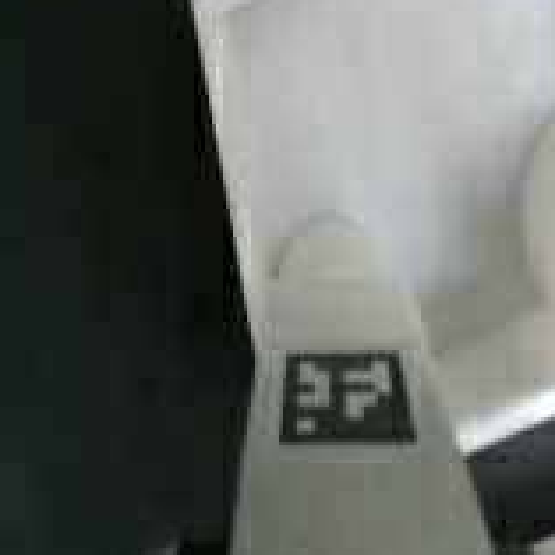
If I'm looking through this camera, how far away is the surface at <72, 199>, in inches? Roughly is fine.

6 inches

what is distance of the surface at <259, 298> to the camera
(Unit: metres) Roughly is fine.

0.12 metres

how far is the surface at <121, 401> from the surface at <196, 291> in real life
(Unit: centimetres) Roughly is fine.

3 centimetres

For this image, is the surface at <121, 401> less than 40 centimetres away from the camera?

yes

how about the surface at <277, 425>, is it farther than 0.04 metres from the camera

yes

